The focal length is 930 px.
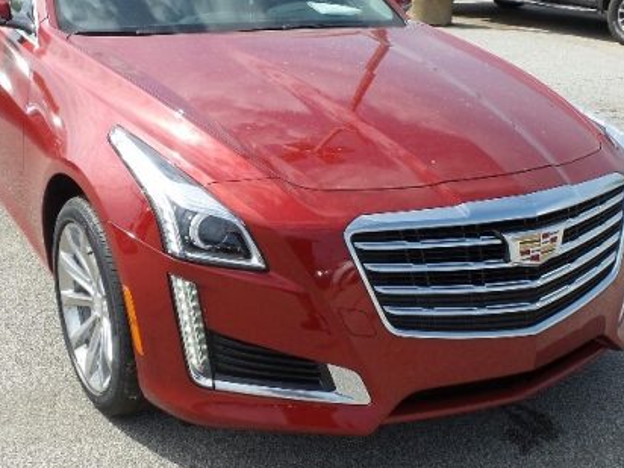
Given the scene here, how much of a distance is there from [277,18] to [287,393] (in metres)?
1.99

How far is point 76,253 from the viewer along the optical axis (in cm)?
313

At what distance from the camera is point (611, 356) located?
3.71m

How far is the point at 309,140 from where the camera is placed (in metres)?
2.83

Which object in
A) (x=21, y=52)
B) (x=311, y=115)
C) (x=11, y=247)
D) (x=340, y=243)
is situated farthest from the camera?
(x=11, y=247)

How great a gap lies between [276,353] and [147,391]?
0.47 meters

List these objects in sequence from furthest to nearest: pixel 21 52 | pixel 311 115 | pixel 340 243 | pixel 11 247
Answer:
pixel 11 247, pixel 21 52, pixel 311 115, pixel 340 243

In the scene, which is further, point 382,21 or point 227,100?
point 382,21

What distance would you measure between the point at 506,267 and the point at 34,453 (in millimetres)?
1587

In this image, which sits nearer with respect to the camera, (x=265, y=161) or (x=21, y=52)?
(x=265, y=161)

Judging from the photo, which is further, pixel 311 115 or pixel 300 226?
pixel 311 115

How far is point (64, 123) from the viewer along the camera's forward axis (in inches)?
123

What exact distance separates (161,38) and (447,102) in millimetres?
1171

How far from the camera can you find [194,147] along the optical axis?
2733mm

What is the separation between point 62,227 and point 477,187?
143 centimetres

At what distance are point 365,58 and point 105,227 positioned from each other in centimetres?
135

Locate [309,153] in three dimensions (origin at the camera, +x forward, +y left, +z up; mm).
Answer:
(2746, 7, 238)

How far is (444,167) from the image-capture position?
275cm

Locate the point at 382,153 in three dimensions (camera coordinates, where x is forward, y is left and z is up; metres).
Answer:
(2.78, -0.21, 0.24)

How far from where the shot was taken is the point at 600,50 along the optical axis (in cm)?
1153

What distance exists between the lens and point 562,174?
2.87 m

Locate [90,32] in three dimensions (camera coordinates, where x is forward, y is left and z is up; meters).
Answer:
(3.55, 0.86, 0.78)

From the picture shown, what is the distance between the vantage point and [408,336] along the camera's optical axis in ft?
8.39
